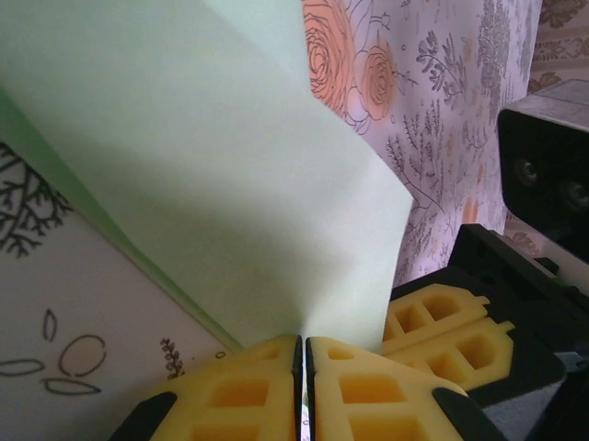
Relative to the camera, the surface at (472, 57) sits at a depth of 248 millimeters.
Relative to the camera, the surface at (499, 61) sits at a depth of 333 millimeters.
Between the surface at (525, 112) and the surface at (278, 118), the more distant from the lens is the surface at (525, 112).
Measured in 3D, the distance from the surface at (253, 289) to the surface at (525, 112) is 92 millimeters.
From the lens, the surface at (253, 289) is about 78 millimeters away.
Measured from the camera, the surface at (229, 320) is 82 millimeters away.
